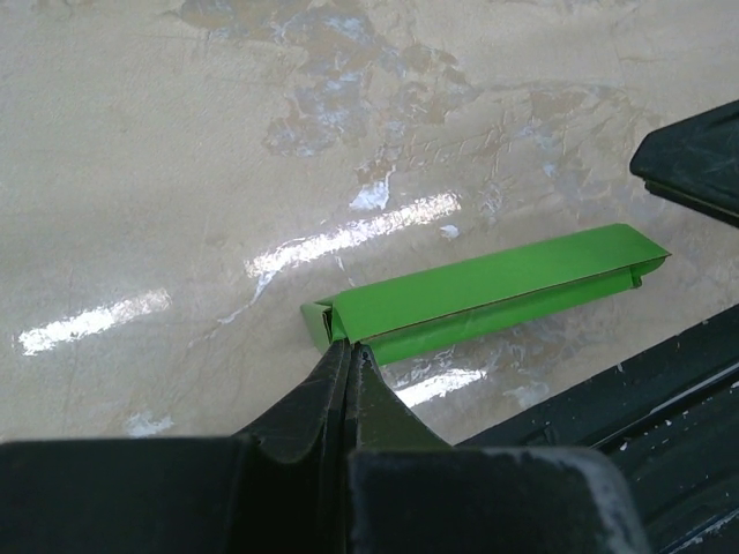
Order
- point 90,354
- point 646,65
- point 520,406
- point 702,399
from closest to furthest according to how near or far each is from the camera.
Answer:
point 90,354 < point 520,406 < point 702,399 < point 646,65

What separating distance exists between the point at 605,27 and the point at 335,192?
21.9 cm

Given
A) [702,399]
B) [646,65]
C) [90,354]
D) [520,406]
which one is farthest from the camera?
[646,65]

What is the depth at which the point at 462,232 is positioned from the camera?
0.25 meters

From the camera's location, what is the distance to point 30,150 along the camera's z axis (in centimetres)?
21.4

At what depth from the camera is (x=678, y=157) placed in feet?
0.40

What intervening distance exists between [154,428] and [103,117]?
155 mm

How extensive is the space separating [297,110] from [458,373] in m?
0.17

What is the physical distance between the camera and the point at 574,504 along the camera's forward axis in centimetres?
3.1

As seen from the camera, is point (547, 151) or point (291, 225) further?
point (547, 151)

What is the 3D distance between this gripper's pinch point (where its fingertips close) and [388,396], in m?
0.05

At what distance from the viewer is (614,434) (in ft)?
0.84

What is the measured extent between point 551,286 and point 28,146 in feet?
0.80

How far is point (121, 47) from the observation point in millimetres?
229

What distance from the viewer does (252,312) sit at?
22.5cm

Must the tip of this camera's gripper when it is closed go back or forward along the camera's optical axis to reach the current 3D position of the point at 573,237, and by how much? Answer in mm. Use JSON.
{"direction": "forward", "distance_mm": 27}

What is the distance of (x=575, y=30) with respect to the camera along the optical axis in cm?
29.0

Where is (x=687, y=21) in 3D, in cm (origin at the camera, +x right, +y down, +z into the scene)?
(21.7, -18.1, 31.1)

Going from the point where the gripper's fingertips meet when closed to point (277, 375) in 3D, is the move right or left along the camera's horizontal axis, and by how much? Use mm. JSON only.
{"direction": "left", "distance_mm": 41}

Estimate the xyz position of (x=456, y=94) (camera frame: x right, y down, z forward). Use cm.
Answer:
(4.7, -11.1, 26.6)

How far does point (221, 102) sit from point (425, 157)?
0.11 meters

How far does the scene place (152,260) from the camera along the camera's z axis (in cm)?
21.9

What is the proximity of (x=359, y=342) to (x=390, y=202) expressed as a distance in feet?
0.41

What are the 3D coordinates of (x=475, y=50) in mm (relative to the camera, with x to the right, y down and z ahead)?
(60, -141, 273)

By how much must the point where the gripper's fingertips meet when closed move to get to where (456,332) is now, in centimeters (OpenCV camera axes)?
(3.6, -0.6, 0.7)

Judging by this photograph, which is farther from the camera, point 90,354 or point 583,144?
point 583,144
